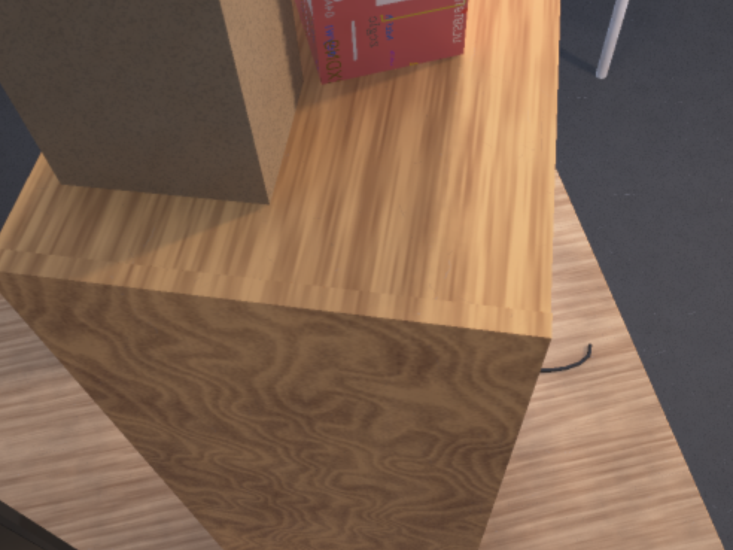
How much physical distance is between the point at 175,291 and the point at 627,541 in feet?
1.963

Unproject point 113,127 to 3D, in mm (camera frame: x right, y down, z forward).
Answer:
(-87, -51, 261)

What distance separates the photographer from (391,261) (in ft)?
0.892

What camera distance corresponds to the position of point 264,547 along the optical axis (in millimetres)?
623

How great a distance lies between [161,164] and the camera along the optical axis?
275 mm

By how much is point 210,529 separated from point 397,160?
40.8 centimetres

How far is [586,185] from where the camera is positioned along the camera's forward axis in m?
1.801

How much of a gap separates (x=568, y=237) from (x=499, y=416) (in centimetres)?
62.0

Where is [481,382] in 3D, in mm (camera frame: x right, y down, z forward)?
(43, 40, 291)

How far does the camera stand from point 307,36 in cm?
32.8

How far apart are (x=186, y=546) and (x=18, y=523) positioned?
0.237 meters

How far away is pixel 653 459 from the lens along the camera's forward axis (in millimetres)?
759

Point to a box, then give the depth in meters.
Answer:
(139,33), 0.222 meters

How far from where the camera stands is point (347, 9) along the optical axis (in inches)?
11.40

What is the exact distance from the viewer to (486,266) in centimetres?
26.9
